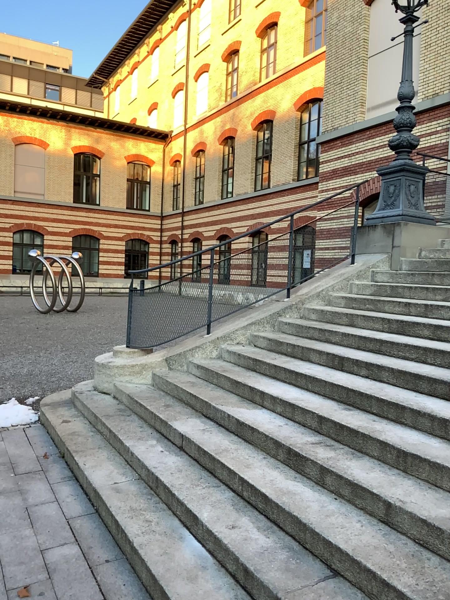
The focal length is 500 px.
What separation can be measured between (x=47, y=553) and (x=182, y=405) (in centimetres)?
177

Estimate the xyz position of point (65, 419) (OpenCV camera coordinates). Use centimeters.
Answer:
(-158, 126, 497)

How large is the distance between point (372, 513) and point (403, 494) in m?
0.18

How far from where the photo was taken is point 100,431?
4430 millimetres

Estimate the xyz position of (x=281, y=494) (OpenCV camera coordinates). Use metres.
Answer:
(0.31, 1.10, 2.72)

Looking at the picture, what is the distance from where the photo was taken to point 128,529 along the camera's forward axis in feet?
9.34

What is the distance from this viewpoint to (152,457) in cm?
360

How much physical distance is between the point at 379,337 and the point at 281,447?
155cm

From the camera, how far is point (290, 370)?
434cm

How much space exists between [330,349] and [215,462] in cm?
156

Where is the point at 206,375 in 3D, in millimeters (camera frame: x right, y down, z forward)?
(-173, 792, 4828)

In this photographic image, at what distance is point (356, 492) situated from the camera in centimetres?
263

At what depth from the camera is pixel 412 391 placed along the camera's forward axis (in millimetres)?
3369

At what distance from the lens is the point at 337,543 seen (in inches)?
90.1

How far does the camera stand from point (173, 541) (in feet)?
9.02

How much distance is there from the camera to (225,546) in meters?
2.51

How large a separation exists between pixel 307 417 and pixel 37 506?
1969 mm
